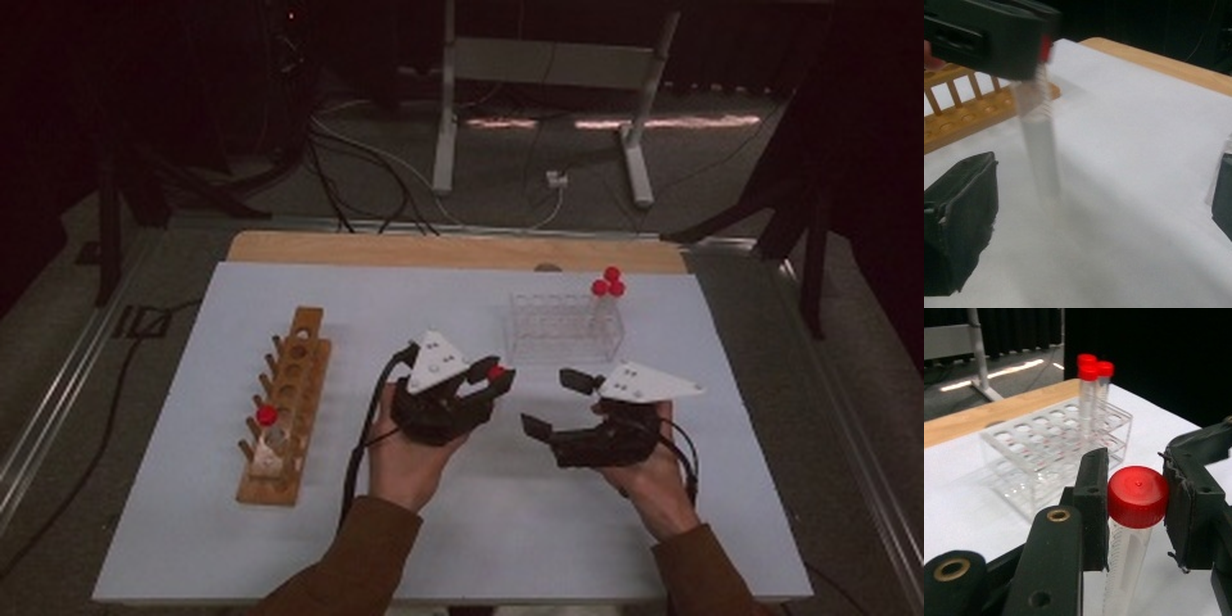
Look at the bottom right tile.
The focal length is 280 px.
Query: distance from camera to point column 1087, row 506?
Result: 0.074 metres.
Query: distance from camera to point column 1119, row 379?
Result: 1.394 metres.
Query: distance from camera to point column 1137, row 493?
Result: 0.085 metres.
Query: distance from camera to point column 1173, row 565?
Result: 0.261 metres.
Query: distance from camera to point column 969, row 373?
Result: 2.020 metres.
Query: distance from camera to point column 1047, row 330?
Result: 2.422 metres.
